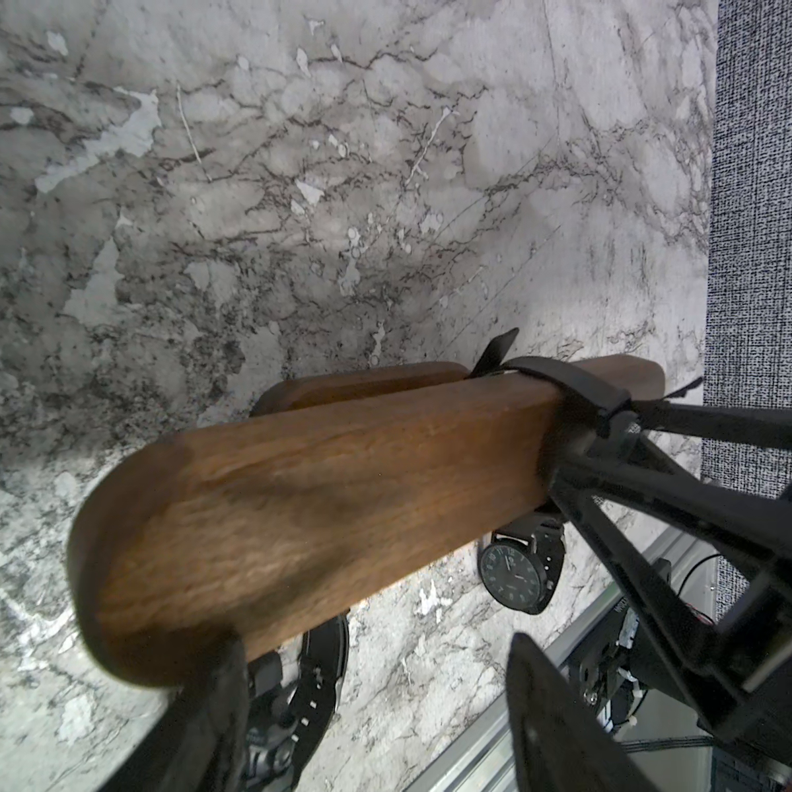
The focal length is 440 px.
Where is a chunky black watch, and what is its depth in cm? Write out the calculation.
Location: (523, 556)
Endpoints: (481, 549), (561, 569)
Span in pixels = sqrt((561 - 481)**2 + (569 - 549)**2) = 82 px
True span ~ 4.6 cm
Distance from the camera = focal length * true span / span in pixels = 440 * 4.6 / 82 = 24.7 cm
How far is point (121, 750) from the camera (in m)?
0.155
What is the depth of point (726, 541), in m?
0.115
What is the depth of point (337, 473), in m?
0.094
